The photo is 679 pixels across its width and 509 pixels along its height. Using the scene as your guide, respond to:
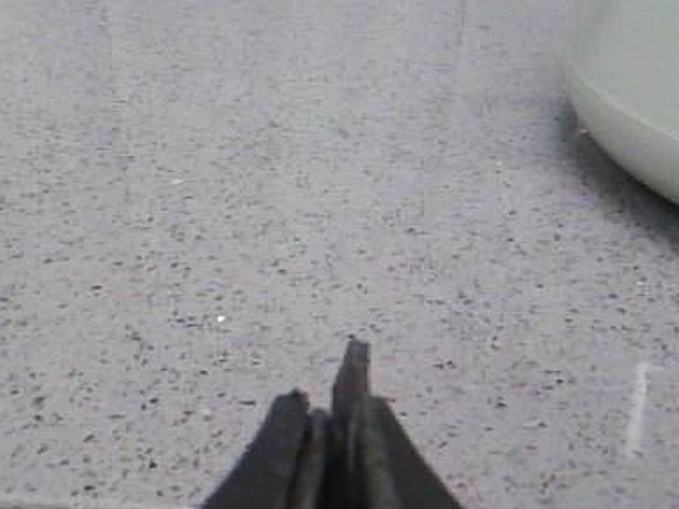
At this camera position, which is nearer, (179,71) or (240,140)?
(240,140)

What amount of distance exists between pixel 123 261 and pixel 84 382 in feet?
0.188

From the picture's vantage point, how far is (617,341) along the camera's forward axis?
0.802 ft

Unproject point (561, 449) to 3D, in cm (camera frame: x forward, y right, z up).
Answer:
(20.5, 5.2, -4.6)

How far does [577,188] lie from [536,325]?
0.097 meters

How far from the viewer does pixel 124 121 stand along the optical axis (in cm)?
35.8

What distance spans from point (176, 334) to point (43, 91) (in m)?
0.191

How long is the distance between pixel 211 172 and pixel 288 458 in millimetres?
229

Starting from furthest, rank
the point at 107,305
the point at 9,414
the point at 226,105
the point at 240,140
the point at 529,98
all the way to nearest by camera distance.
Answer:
the point at 529,98 → the point at 226,105 → the point at 240,140 → the point at 107,305 → the point at 9,414

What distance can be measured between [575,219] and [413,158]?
70 mm

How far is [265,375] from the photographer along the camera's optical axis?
222mm

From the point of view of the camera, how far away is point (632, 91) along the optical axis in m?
0.288

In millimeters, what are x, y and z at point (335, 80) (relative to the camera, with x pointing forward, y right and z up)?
(416, -2, 83)

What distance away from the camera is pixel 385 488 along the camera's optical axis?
93 millimetres

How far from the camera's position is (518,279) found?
26.9cm

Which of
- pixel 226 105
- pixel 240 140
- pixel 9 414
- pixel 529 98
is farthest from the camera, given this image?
pixel 529 98

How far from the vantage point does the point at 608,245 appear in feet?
0.956

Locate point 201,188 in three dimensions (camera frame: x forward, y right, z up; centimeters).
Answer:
(30.9, -4.9, 2.3)

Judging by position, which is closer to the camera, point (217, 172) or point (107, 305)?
point (107, 305)

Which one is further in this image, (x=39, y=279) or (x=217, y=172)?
(x=217, y=172)

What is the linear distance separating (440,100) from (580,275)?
5.99 inches

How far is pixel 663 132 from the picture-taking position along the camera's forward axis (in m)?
0.278

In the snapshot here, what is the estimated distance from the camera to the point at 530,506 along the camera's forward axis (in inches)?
7.44
